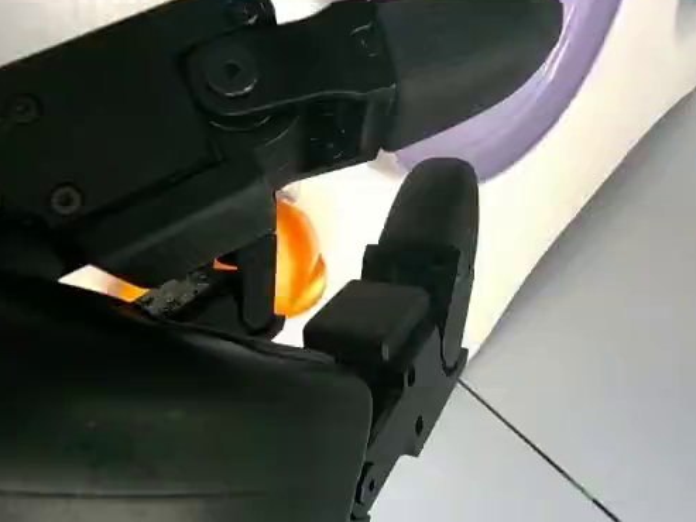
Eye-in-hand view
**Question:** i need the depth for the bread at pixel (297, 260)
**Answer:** 24.6 centimetres.

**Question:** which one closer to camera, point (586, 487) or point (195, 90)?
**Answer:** Point (195, 90).

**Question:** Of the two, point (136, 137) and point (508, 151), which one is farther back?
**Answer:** Point (508, 151).

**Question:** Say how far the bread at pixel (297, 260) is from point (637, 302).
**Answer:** 45.3 centimetres.

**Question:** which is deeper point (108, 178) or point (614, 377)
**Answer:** Point (614, 377).

